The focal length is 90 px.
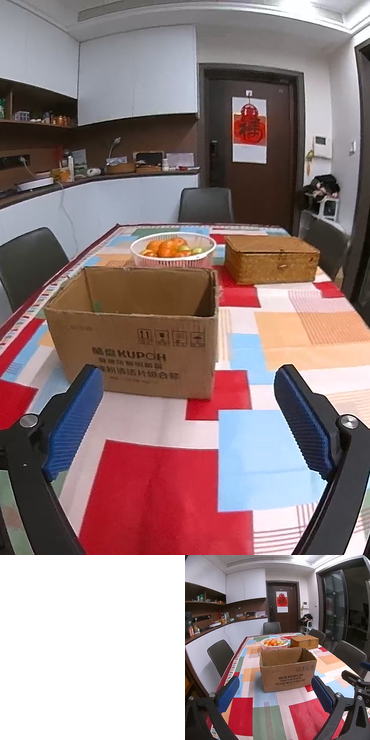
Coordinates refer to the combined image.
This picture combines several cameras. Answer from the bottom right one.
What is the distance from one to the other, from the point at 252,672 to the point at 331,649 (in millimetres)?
1892

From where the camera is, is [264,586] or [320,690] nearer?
[320,690]

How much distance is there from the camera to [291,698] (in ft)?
1.08

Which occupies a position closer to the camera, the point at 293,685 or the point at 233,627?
the point at 293,685

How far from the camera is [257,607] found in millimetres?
2131

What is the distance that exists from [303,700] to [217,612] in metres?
2.46

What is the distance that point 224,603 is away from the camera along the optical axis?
69.55 inches

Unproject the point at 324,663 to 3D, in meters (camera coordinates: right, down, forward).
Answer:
(0.338, 0.108, 0.553)

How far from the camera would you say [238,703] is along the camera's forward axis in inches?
11.64

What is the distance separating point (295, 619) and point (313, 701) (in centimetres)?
260.1

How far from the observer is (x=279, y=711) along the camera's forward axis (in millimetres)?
268

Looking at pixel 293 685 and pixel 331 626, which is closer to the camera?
pixel 293 685

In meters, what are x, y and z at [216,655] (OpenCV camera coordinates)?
(-0.631, 0.073, 0.743)

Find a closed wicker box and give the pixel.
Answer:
(304, 641)

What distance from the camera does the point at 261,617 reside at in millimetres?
2007

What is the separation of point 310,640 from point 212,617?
2065mm

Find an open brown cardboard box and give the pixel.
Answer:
[287, 669]

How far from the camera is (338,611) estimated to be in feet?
4.37

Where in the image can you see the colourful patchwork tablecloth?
(268, 708)

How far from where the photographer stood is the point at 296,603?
2.38 metres
